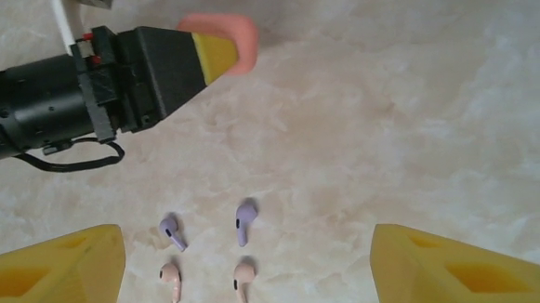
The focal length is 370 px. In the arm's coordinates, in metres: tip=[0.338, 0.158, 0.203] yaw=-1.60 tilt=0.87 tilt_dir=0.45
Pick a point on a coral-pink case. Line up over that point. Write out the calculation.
Coral-pink case: pixel (246, 41)
Where the gripper would land: (378, 224)
Offset right in the image ~ -0.064 m
Offset up in the image ~ 0.125 m
Image right, in the arm's axes = (cos(yaw), sin(yaw)) = (cos(-1.60), sin(-1.60)) = (-0.029, -1.000)
Image up, in the arm's axes = (-sin(yaw), cos(yaw)) = (1.000, -0.029)
Move = offset right * image right + offset up * image up = -0.064 * (-0.029, -1.000) + 0.125 * (1.000, -0.029) = (0.127, 0.060) m
Target = tip + move = (0.338, 0.158) + (0.127, 0.060) = (0.465, 0.218) m
Distance to move = sqrt(0.127**2 + 0.060**2) = 0.140 m
Lined up already (within 0.02 m)? 0.140 >= 0.02, so no
